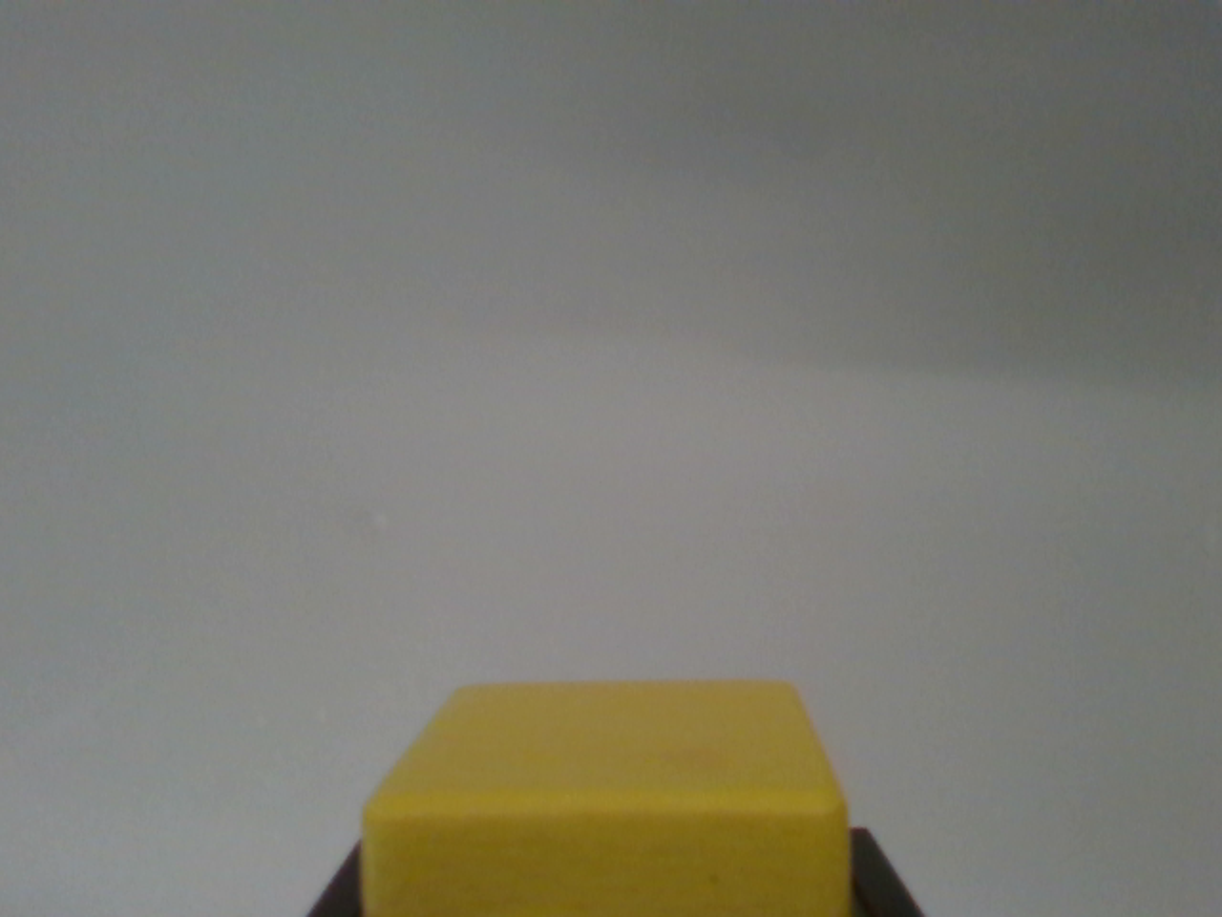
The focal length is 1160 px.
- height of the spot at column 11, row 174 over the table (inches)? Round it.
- It's 0 inches up.
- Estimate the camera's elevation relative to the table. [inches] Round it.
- It's 13 inches up.
